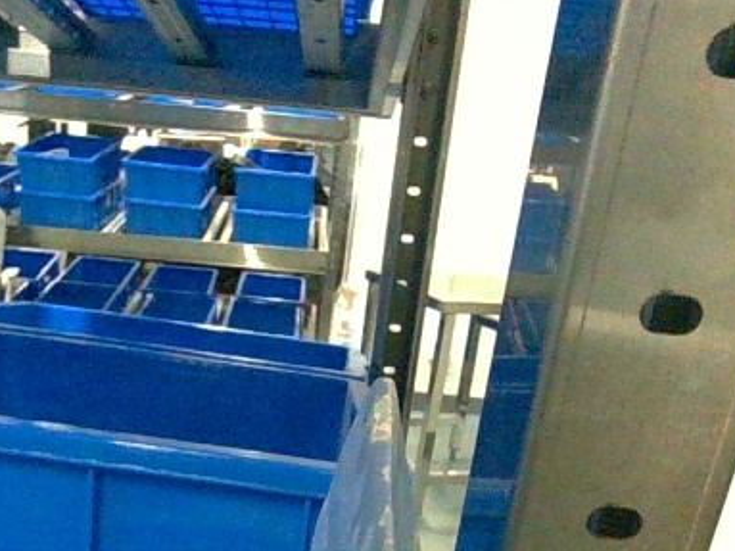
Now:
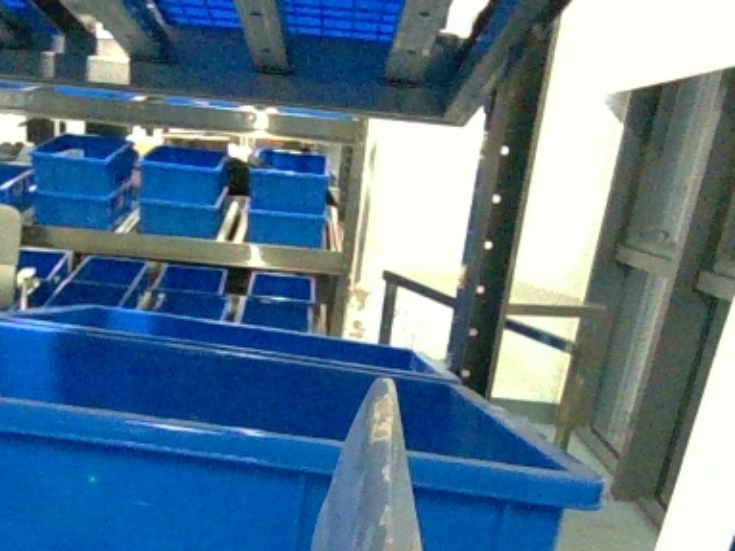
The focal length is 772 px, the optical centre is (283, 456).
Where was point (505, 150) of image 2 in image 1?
[421, 142]
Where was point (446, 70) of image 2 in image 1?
[365, 59]
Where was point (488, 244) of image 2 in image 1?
[407, 238]
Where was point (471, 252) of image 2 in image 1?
[388, 245]
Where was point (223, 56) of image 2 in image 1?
[142, 47]
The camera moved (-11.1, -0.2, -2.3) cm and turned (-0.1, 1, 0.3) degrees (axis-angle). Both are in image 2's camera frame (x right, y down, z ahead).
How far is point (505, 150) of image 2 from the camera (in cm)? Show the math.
Same point in image 1: (421, 142)
Lens distortion: small
With the camera's turn undone = (421, 142) rotated by (0.1, -1, -0.3) degrees = (406, 141)
Shift in x = 406 - 505 = -99 px
Pixels from centre = 406 - 283 = 123 px
Depth = (focal length * move right - pixels from centre * move ahead) / shift = (772 * (-11.1) - 123 * (-2.3)) / (-99) = (-8569.2 - (-282.9)) / (-99) = -8286.3 / (-99) = 83.7 cm
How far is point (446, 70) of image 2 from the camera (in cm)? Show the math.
Same point in image 1: (365, 59)
Lens distortion: small
With the camera's turn undone = (365, 59) rotated by (0.1, -1, -0.3) degrees = (349, 58)
Shift in x = 349 - 446 = -97 px
Pixels from centre = 349 - 283 = 66 px
Depth = (focal length * move right - pixels from centre * move ahead) / shift = (772 * (-11.1) - 66 * (-2.3)) / (-97) = (-8569.2 - (-151.8)) / (-97) = -8417.4 / (-97) = 86.8 cm
